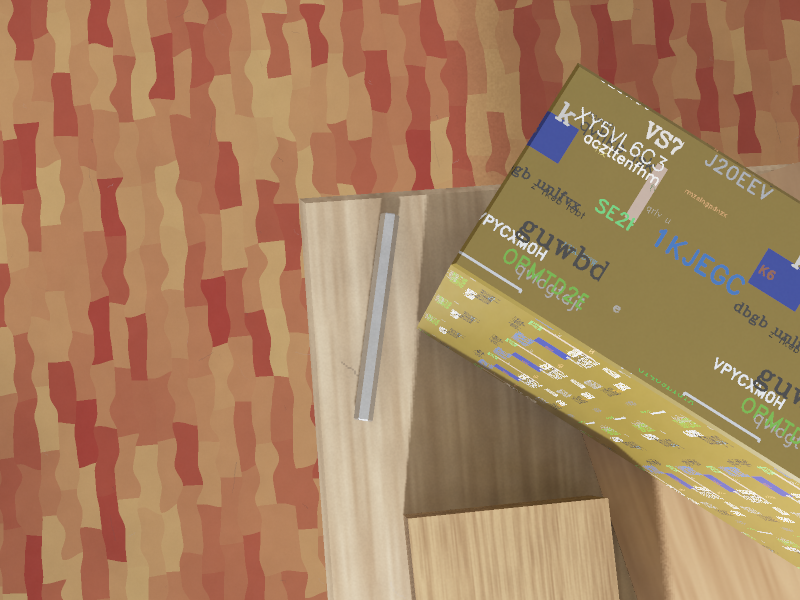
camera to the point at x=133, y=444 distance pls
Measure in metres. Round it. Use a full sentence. The point at x=133, y=444 lies at roughly 1.42 m from the camera.
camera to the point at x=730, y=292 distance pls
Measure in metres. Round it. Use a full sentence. The point at x=730, y=292 lies at roughly 0.43 m from the camera.
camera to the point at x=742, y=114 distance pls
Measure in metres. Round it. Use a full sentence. The point at x=742, y=114 lies at roughly 1.45 m from the camera.
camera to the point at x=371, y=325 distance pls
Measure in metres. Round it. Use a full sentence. The point at x=371, y=325 lies at roughly 0.62 m from the camera.
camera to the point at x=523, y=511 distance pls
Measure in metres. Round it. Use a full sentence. The point at x=523, y=511 lies at roughly 0.58 m from the camera.
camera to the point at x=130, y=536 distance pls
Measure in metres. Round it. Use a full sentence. The point at x=130, y=536 lies at roughly 1.41 m from the camera.
